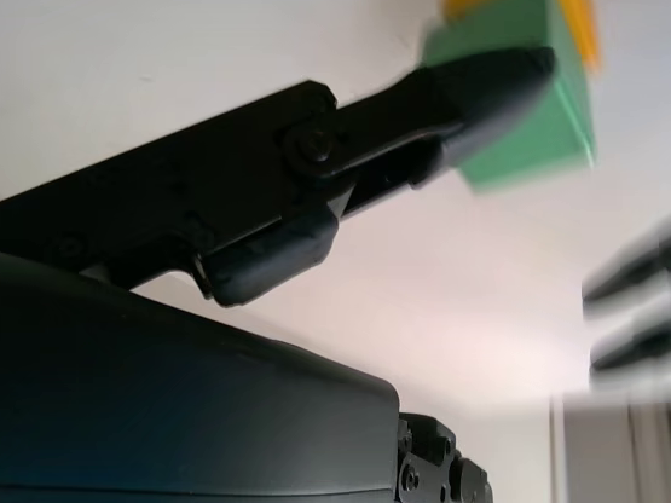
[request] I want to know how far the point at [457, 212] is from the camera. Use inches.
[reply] roughly 16.4 inches
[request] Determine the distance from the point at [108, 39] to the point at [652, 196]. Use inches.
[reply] roughly 16.5 inches
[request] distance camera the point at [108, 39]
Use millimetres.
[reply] roughly 357 millimetres
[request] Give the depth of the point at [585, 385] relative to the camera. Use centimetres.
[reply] roughly 64.1 centimetres
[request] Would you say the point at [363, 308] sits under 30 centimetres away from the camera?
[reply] no
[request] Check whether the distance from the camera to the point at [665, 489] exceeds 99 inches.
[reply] no
